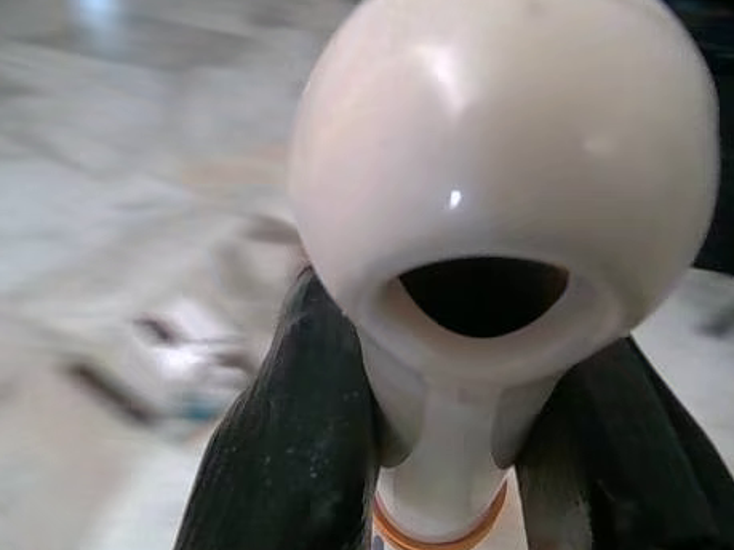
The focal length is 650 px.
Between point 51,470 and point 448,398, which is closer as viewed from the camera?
point 448,398

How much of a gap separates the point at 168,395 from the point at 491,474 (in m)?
0.856

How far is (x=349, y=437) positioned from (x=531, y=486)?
1.15 inches

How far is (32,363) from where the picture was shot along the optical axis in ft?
2.985

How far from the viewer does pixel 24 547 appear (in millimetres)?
793

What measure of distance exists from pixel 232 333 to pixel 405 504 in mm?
888

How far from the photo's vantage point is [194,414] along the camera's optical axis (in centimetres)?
86.3

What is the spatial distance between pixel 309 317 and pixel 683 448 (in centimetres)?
4.0

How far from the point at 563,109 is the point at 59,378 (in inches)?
37.70

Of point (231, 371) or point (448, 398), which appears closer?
point (448, 398)

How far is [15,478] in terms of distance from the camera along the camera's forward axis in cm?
82.0

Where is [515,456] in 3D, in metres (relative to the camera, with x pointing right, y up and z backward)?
(0.019, -0.024, -0.084)

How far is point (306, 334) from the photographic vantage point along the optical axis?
69 mm

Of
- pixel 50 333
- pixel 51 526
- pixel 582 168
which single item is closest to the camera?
pixel 582 168

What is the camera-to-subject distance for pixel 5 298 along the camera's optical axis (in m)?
0.996

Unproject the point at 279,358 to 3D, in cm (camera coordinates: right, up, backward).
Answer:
(-0.9, -0.9, -6.8)

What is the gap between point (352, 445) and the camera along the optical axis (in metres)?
0.061

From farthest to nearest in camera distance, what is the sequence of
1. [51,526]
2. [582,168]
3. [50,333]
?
1. [50,333]
2. [51,526]
3. [582,168]

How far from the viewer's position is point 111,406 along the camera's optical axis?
86.9 cm

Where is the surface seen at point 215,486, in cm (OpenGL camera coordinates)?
(-1.4, -1.9, -5.9)

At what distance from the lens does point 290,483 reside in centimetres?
5.7

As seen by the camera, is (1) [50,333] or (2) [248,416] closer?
(2) [248,416]

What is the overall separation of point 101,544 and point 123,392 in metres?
0.189
